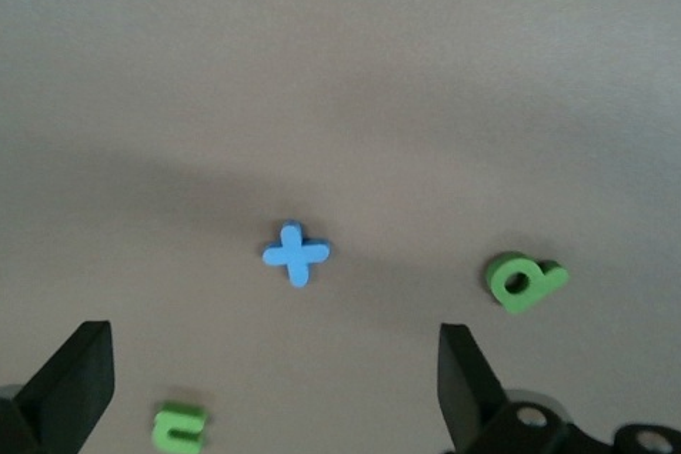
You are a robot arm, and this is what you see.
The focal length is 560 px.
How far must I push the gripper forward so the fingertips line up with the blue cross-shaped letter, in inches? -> 3.5
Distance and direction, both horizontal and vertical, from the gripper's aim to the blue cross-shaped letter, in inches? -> 0.1 to the right and 0.2 up
